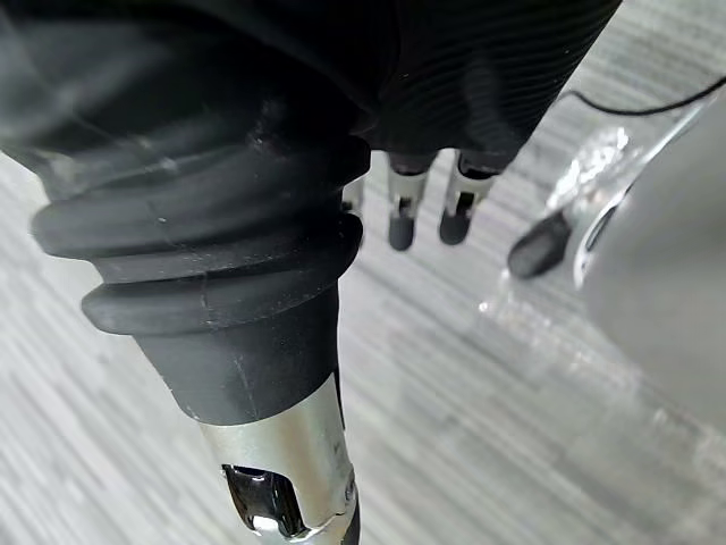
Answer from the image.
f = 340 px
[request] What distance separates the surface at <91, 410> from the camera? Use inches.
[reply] 37.2 in
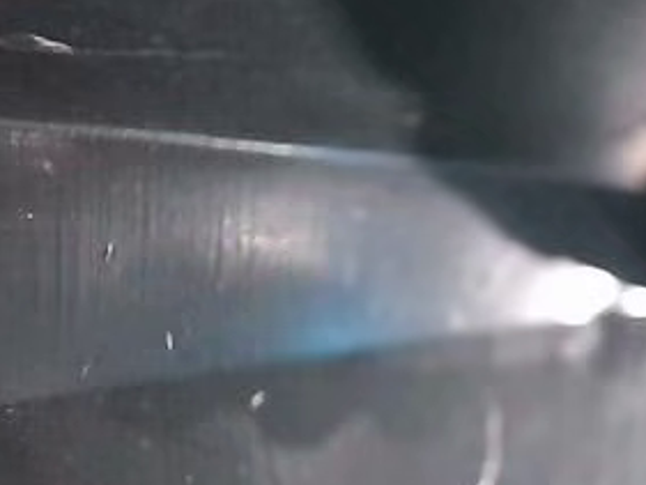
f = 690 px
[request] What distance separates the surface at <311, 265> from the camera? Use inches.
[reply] 3.0 in
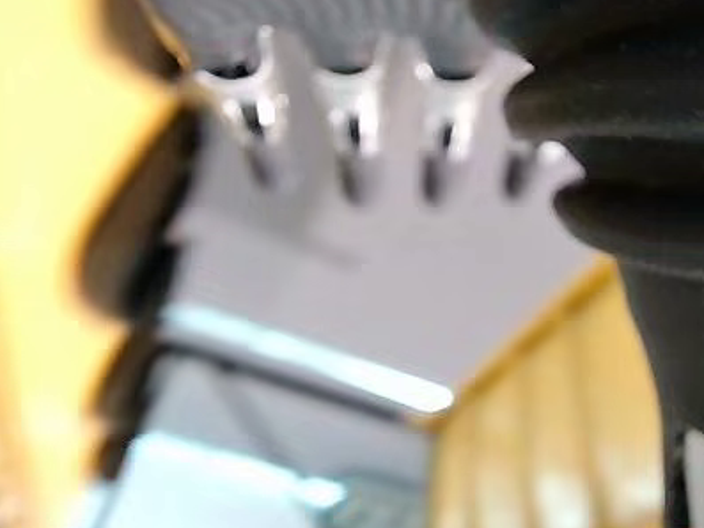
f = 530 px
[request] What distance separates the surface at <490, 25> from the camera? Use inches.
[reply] 2.9 in
